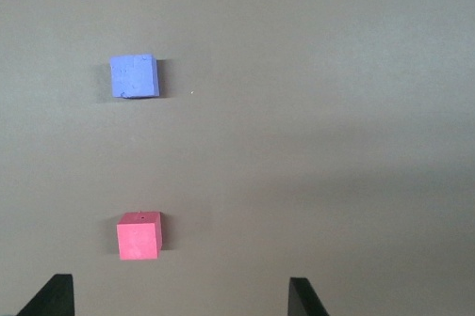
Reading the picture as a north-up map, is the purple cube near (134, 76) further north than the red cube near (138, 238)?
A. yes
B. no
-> A. yes
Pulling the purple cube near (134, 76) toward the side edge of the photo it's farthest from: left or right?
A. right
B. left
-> A. right
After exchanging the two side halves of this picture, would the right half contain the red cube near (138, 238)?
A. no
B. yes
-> B. yes
